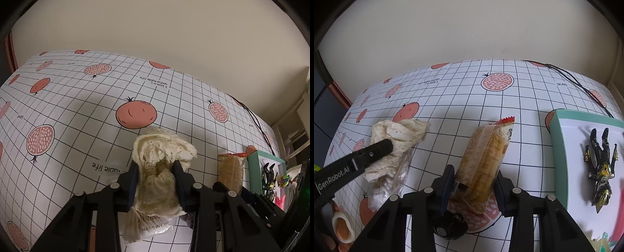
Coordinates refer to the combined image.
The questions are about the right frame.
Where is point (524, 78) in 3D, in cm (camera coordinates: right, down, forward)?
(10.9, -11.9, 20.4)

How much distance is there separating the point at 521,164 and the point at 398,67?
1.986 ft

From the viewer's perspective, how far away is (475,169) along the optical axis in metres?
0.099

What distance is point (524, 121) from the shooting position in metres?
0.153

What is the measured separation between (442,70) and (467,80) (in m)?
0.105

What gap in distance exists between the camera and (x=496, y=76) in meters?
0.220

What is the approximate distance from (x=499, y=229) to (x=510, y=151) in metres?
0.091

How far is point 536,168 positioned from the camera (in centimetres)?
11.8

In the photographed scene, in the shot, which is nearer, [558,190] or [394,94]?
[558,190]

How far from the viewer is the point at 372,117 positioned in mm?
255

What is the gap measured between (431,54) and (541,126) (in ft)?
1.402

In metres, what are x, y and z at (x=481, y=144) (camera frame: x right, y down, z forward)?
(0.010, 0.007, 0.109)

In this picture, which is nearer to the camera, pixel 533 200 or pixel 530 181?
pixel 533 200

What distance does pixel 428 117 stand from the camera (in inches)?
7.66

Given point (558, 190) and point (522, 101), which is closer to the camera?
point (558, 190)

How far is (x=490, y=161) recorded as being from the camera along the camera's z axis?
0.323ft

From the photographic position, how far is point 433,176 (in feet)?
0.453
